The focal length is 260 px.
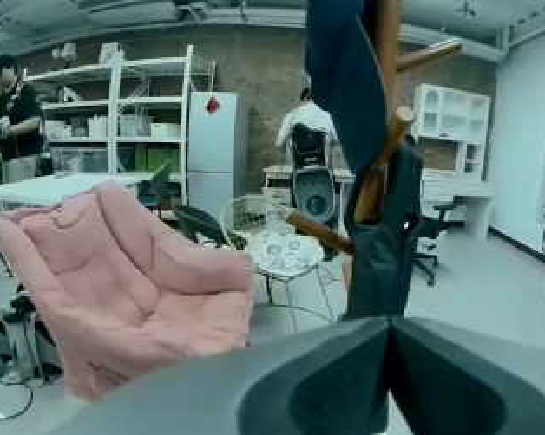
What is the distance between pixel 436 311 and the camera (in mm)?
1397

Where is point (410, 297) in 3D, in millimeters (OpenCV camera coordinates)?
(892, 576, 1583)

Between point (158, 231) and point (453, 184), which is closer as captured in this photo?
point (158, 231)

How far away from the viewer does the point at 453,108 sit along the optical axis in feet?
7.613

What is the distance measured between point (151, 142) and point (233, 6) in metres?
1.912

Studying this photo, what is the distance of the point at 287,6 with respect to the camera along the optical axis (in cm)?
275.7

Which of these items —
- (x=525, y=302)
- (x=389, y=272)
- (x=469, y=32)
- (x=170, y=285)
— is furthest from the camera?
(x=469, y=32)

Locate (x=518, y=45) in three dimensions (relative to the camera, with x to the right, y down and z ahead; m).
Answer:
(2.718, -2.112, 1.754)

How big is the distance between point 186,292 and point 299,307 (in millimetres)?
782

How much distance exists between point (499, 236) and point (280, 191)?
2626 mm

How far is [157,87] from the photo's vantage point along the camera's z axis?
330.1 centimetres

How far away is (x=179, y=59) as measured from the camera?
2.571m

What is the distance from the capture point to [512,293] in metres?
1.352

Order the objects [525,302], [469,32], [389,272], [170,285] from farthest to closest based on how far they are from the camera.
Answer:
[469,32]
[525,302]
[170,285]
[389,272]

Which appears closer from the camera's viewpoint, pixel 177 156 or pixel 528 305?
pixel 528 305

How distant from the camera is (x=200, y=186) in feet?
9.249

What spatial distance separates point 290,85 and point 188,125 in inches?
48.35

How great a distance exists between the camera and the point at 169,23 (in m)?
2.968

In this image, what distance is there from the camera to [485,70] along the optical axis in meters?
2.250

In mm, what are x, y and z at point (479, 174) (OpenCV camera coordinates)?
(2434, -504, 2422)

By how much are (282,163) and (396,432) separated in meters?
2.850

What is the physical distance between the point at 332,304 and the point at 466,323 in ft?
2.781

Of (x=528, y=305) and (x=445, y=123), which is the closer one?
(x=528, y=305)
